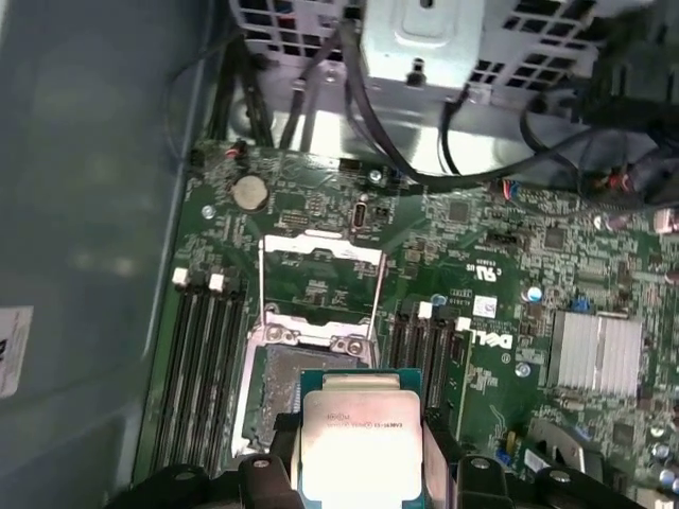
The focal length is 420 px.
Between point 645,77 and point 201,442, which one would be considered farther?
point 201,442

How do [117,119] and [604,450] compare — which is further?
[604,450]

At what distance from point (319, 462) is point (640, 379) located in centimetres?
20.3

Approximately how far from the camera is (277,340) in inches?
9.28

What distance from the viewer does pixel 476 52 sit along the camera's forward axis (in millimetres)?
171

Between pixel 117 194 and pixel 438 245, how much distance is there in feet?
0.557

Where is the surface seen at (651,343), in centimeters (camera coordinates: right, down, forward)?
(18.2, 4.9, 24.1)

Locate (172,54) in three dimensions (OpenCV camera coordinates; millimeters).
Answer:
(-85, -105, 215)

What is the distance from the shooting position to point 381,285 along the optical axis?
24.5cm

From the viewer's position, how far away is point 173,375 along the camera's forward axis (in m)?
0.240

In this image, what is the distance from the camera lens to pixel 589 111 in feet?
0.642

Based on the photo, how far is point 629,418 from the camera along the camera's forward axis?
23.8 cm

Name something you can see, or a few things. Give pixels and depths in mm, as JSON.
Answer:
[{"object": "held chip", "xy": [361, 435], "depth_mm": 149}, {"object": "cpu cover", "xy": [320, 247], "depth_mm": 248}]

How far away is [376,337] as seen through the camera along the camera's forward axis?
242 millimetres

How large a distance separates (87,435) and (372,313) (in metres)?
0.153

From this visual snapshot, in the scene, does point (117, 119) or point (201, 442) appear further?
point (201, 442)

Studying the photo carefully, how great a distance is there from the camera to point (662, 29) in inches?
7.03

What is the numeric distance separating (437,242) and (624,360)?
0.395ft
